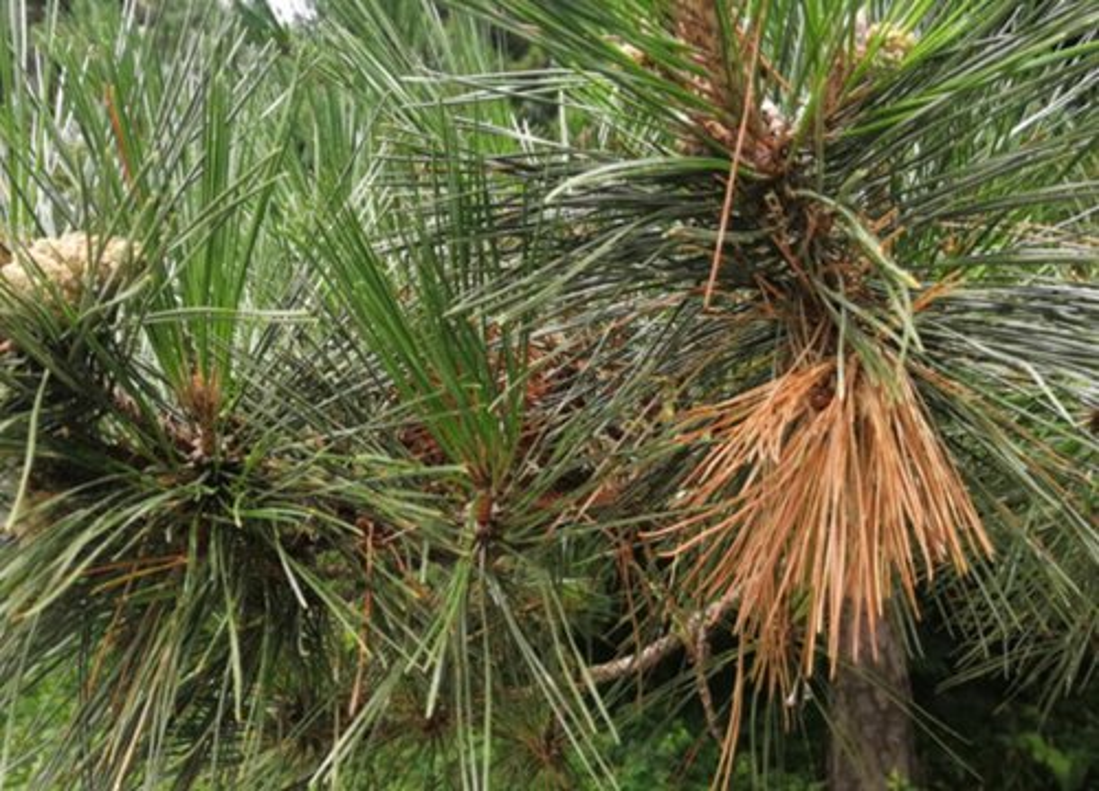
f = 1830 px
Question: How much distance separates the camera from the brown branch @ (664, 642)?
Answer: 94.7 cm

